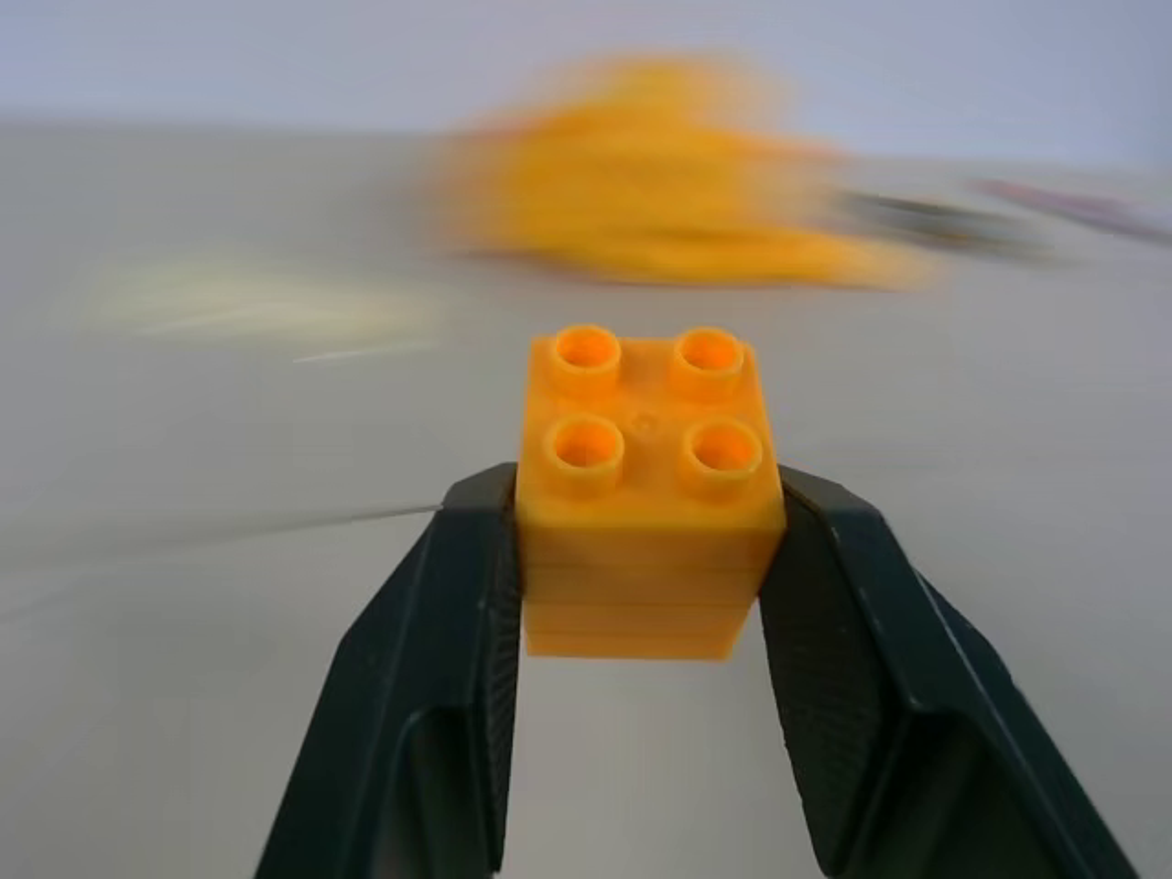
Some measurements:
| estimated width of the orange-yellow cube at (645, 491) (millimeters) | 31 |
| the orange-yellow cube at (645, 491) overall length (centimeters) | 4.5 |
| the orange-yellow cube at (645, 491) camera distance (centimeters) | 8.4 |
